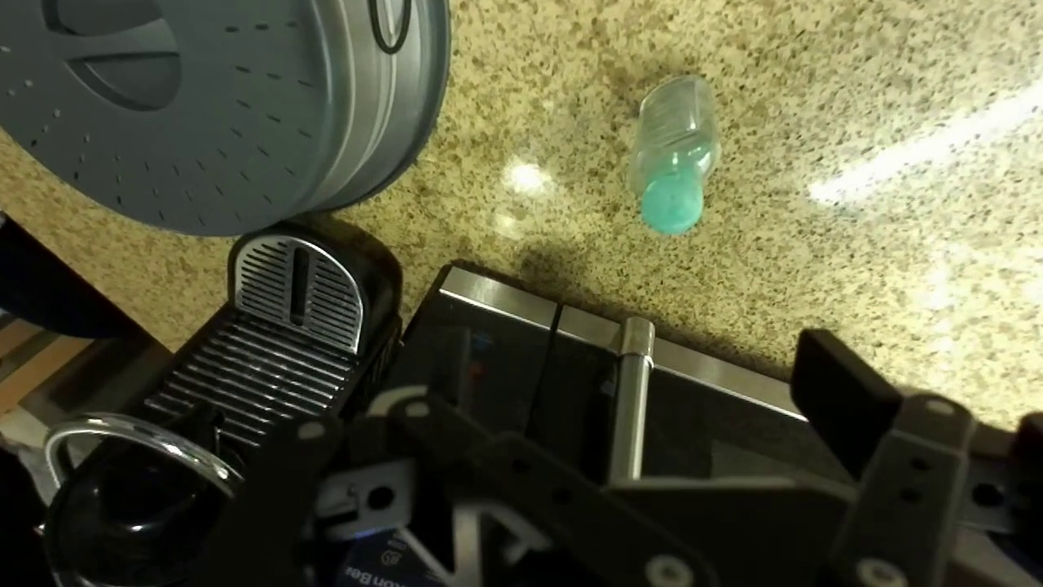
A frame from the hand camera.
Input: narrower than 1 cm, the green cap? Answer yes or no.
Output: No
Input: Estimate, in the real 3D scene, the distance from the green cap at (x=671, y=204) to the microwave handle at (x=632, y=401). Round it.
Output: Looks like 11 cm.
